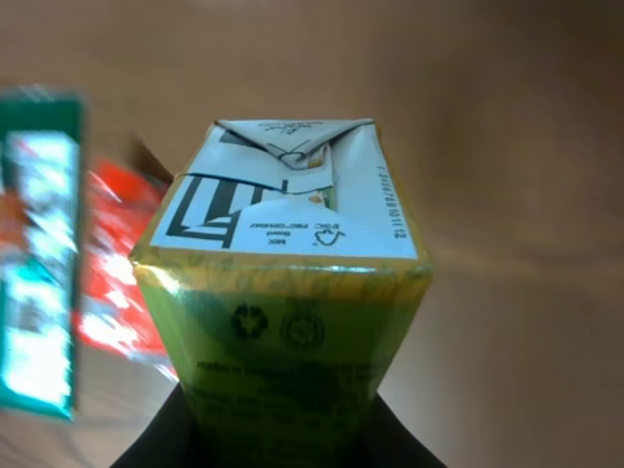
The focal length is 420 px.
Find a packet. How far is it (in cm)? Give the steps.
Location: (16, 141)
Edge pixels: (4, 405), (14, 91)
Size in pixels = √((14 - 4)² + (405 - 91)²) = 314 px
True size ≈ 30.3 cm
Depth = focal length × true size / size in pixels = 420 × 30.3 / 314 = 40.5 cm
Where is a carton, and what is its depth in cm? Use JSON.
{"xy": [282, 261], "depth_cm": 5.0}
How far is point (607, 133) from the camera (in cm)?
28.0
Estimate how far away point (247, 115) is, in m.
0.34
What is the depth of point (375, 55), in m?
0.32
